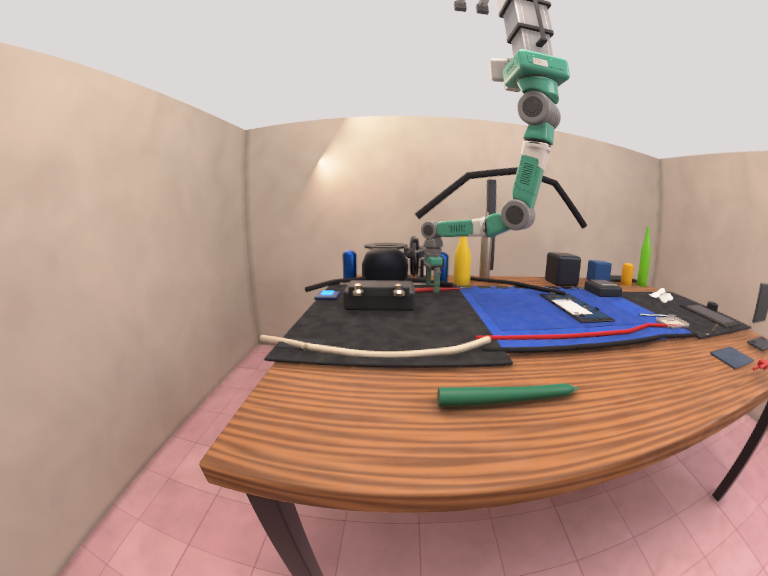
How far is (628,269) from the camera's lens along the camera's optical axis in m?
1.34

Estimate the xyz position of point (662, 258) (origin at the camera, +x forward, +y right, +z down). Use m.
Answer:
(1.951, 2.614, -0.277)

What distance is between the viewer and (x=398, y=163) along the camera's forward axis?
6.620 feet

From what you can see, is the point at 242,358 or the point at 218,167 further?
the point at 242,358

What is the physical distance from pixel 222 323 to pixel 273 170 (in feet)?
3.90

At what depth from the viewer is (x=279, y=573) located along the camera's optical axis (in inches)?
24.84

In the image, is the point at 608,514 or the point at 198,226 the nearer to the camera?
the point at 608,514

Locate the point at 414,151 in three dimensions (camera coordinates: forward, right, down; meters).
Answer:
(1.990, 0.218, -0.976)

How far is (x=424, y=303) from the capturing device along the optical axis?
107.3 centimetres

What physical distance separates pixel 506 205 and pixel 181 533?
168.3cm

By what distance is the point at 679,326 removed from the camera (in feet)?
2.29

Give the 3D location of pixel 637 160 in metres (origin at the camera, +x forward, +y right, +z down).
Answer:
(1.845, 2.279, -1.146)

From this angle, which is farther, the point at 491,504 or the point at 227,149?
the point at 227,149

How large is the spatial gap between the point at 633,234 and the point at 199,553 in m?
3.52

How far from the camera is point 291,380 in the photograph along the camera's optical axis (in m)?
0.59

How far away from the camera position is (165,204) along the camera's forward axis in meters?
1.24

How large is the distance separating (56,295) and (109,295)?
0.28m

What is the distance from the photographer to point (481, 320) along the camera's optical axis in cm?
89.5

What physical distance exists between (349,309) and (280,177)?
1.56m

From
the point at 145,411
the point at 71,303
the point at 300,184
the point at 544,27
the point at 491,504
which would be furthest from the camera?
the point at 300,184

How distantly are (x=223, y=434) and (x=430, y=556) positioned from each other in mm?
863

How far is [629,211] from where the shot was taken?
1.97 meters

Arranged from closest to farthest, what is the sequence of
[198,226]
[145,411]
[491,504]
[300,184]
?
[491,504]
[145,411]
[198,226]
[300,184]
